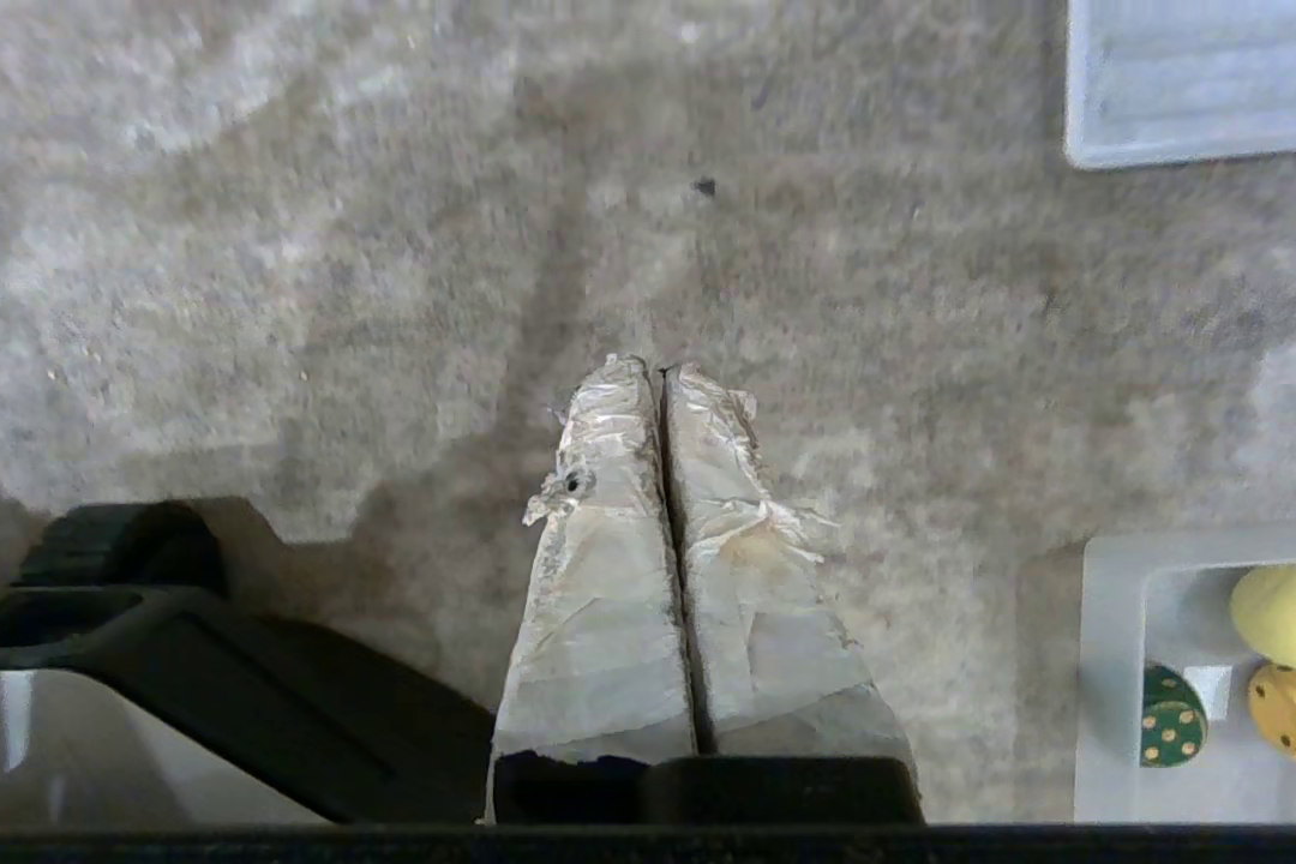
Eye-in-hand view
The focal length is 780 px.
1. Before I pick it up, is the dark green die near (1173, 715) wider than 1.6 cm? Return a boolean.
true
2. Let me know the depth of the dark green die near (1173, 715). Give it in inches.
18.4
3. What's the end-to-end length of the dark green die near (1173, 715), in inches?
2.3
